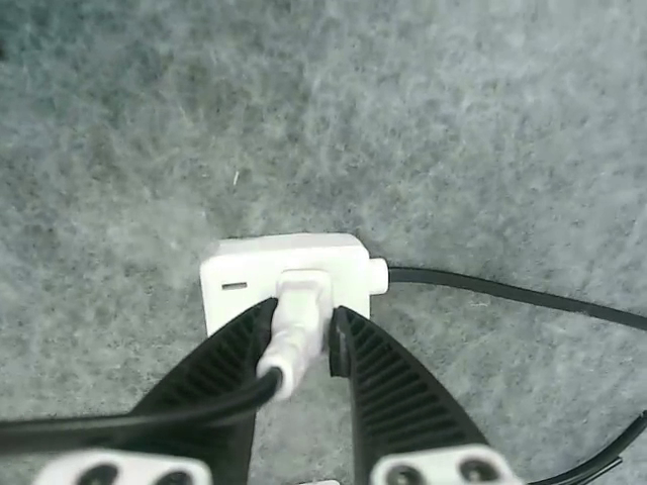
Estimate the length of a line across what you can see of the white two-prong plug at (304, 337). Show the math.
Real size ≈ 1.5 cm
Edge pixels: (270, 328), (324, 343)
Apparent size = sqrt((324 - 270)^2 + (343 - 328)^2) = 56 px
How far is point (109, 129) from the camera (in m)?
0.125
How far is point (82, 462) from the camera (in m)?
0.067
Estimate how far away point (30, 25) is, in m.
0.113
